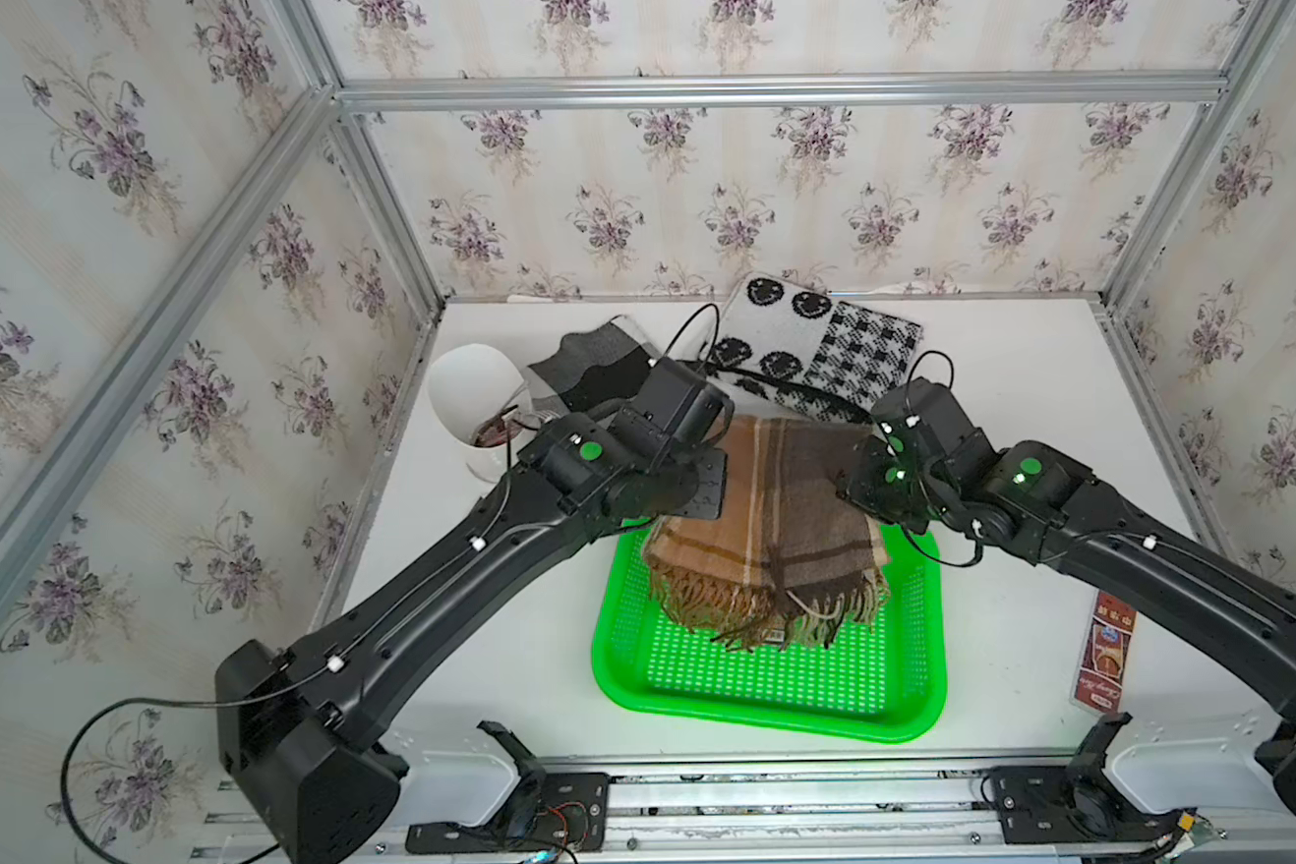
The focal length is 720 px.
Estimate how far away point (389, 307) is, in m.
1.15
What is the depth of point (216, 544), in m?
0.78
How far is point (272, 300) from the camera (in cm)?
89.4
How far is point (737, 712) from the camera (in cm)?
72.7
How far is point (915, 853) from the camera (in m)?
0.73
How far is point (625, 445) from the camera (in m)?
0.52
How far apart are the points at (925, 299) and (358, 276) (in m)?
0.91
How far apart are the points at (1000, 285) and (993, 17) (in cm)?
47.7
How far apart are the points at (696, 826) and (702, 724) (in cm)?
11.5
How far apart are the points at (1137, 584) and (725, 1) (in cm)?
79.8
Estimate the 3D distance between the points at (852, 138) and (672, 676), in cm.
77.0
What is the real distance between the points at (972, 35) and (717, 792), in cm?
96.5
